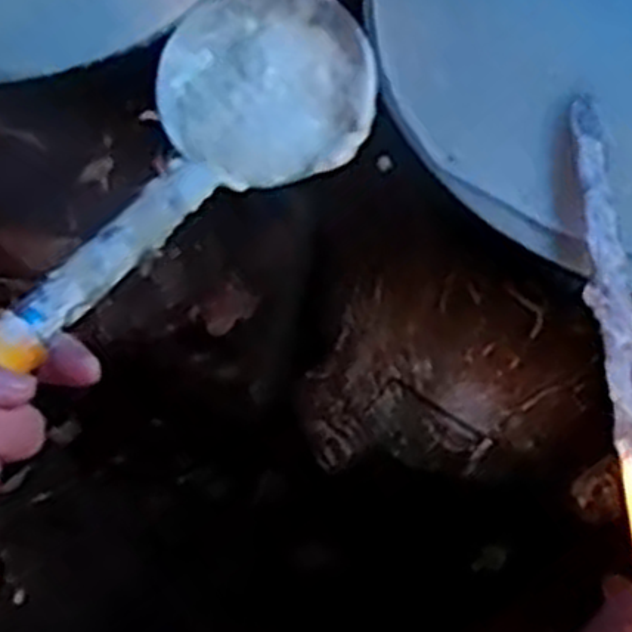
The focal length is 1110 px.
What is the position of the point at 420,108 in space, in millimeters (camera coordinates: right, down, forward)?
(60, -120, 657)

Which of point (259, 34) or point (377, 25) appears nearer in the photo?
point (259, 34)

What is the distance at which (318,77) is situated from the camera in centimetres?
52.8

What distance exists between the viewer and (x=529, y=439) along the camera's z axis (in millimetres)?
914

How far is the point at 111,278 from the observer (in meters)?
0.446

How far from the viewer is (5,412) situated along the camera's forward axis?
377 mm

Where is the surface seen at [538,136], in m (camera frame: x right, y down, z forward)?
(0.128, -0.103, 0.649)

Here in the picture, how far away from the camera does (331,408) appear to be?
3.627ft

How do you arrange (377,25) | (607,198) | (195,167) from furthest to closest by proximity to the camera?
(377,25) → (607,198) → (195,167)

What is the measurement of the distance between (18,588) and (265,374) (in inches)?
17.24

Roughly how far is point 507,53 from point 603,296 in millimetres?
182

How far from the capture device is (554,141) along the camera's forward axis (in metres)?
0.643

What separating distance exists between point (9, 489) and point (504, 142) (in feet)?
3.059

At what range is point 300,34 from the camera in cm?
53.5

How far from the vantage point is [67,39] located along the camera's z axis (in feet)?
2.136

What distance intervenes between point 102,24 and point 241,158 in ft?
0.613

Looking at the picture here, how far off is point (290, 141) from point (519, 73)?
21.5 cm

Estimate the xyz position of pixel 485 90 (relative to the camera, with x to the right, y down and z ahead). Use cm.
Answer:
(10.0, -13.3, 66.7)

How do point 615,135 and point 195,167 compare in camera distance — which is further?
point 615,135

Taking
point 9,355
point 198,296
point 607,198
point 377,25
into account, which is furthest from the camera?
point 198,296

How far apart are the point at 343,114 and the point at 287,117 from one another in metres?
0.026

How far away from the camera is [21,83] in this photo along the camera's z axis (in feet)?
2.167

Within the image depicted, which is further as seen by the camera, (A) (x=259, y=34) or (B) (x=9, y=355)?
(A) (x=259, y=34)
